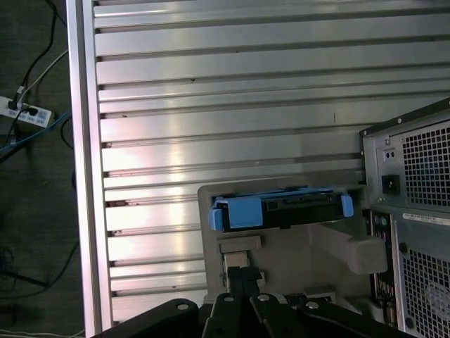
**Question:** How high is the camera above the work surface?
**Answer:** Roughly 380 mm.

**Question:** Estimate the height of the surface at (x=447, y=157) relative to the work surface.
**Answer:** Roughly 129 mm.

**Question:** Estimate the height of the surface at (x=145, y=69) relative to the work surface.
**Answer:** Roughly 0 mm.

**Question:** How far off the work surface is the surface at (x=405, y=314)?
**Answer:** Roughly 67 mm.

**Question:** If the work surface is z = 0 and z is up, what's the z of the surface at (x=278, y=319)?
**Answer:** Roughly 282 mm.

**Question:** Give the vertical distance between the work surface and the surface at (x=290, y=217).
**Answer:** Roughly 157 mm.

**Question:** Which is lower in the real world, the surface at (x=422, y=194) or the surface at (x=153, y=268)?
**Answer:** The surface at (x=153, y=268).

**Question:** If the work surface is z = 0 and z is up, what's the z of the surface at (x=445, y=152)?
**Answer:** Roughly 126 mm.

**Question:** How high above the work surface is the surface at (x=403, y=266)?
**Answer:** Roughly 73 mm.

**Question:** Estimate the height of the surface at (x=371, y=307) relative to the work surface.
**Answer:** Roughly 18 mm.

